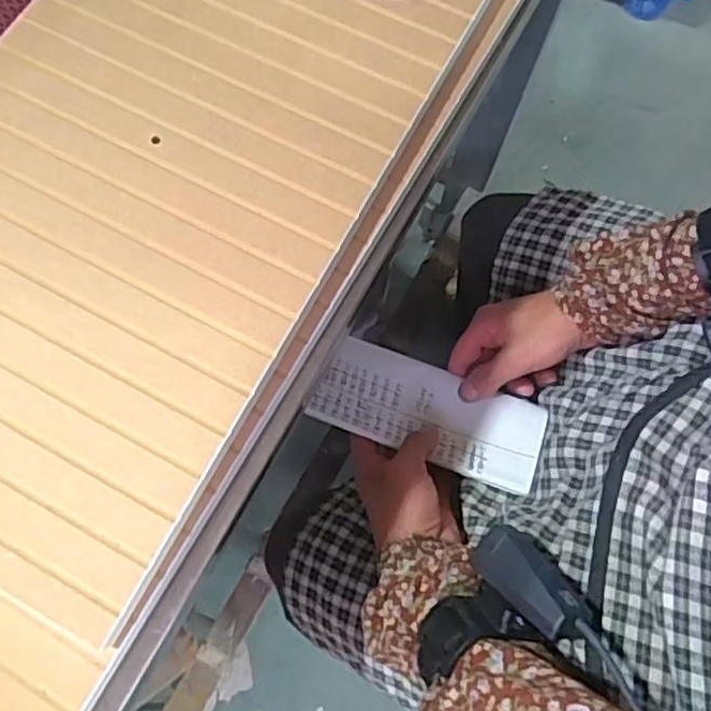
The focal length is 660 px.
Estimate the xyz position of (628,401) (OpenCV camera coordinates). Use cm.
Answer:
(19.3, 3.1, 46.7)

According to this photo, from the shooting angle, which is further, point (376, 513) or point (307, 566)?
point (307, 566)

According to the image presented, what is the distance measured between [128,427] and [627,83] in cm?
110.5

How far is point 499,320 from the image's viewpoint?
52.1 centimetres

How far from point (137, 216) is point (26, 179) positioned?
61mm

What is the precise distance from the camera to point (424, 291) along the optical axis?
0.884 metres

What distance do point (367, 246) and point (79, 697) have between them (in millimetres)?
232

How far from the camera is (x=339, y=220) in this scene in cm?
32.0

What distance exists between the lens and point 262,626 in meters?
0.959

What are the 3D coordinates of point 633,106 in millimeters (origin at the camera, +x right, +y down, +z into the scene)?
(481, -431, 1098)

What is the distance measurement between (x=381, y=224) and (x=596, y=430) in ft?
0.793

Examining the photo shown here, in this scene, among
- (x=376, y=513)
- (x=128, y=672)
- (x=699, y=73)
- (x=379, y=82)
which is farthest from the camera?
(x=699, y=73)

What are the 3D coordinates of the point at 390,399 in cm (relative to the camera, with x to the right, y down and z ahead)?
(2.9, 3.5, 54.5)

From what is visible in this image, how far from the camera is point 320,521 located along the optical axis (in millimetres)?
542

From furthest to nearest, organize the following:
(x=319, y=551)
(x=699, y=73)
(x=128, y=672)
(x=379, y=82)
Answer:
(x=699, y=73)
(x=319, y=551)
(x=379, y=82)
(x=128, y=672)

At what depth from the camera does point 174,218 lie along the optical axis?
0.321 m

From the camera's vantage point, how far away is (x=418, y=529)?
17.97 inches

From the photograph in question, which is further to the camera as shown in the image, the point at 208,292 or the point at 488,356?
the point at 488,356

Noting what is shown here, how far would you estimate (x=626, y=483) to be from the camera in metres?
0.423

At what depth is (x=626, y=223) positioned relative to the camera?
21.19 inches

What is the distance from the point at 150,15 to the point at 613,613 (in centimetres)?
43.4

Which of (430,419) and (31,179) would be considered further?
(430,419)

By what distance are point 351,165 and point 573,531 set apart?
273mm
